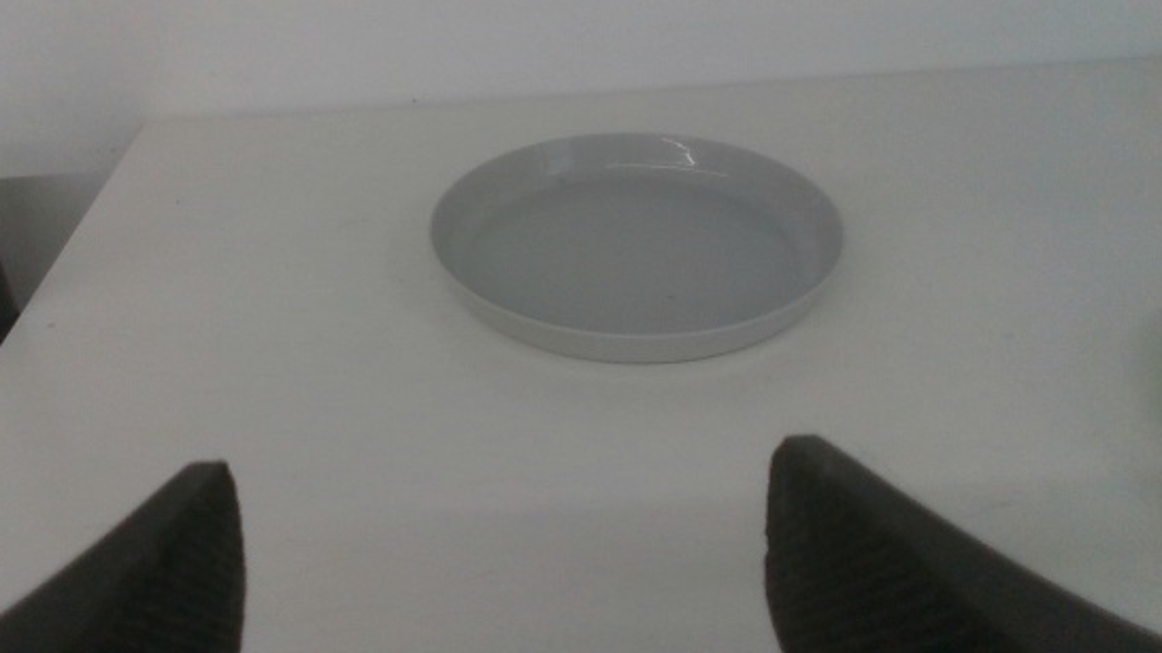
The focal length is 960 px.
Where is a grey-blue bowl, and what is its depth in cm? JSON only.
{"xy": [641, 241], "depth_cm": 46.7}
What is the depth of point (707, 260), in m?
0.448
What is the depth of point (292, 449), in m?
0.357
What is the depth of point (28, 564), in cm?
31.7
